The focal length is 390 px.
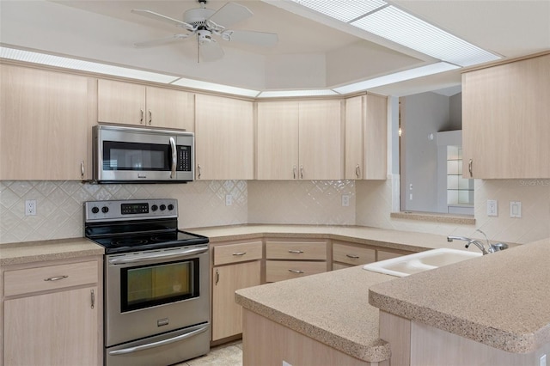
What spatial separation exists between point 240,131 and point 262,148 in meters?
0.26

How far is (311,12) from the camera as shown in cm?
188

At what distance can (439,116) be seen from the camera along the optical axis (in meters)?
7.08

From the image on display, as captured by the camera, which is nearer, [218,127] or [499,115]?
[499,115]

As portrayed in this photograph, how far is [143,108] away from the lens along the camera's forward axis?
310 centimetres

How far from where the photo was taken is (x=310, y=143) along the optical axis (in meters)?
3.67

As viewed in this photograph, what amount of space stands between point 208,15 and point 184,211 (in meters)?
1.94

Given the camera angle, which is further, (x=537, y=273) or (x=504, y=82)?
(x=504, y=82)

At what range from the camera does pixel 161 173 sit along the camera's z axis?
311 cm

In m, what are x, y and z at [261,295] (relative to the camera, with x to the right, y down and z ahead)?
(-0.05, 0.44, 1.51)

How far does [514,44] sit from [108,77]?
273cm

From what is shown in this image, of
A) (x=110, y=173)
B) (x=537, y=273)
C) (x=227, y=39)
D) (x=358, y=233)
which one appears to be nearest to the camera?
(x=537, y=273)

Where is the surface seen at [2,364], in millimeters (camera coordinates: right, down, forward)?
(-1622, 1080, 2318)

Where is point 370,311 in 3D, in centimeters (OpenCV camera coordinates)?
(32, 43, 131)

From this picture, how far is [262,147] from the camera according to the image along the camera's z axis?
373 centimetres

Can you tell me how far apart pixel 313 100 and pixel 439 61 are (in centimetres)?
129

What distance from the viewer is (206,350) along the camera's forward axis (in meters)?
3.06

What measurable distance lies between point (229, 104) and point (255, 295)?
2413 mm

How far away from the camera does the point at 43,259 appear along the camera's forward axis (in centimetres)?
241

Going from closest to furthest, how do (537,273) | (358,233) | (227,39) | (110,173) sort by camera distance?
(537,273)
(227,39)
(110,173)
(358,233)

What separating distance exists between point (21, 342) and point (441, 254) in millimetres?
2604

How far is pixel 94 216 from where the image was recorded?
3.07m

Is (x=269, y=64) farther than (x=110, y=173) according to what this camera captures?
Yes
